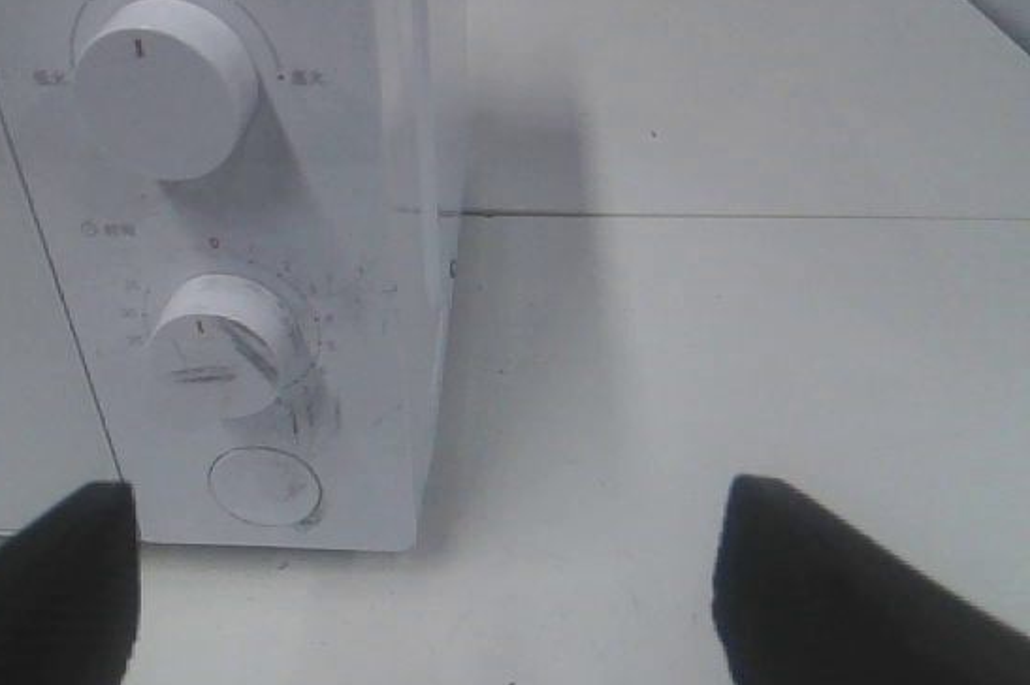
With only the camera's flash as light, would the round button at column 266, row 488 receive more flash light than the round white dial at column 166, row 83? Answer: No.
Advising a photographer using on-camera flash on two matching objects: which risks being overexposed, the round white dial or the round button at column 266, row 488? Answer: The round white dial.
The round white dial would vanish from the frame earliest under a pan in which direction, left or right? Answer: Right.
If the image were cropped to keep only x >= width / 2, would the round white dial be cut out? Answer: Yes.
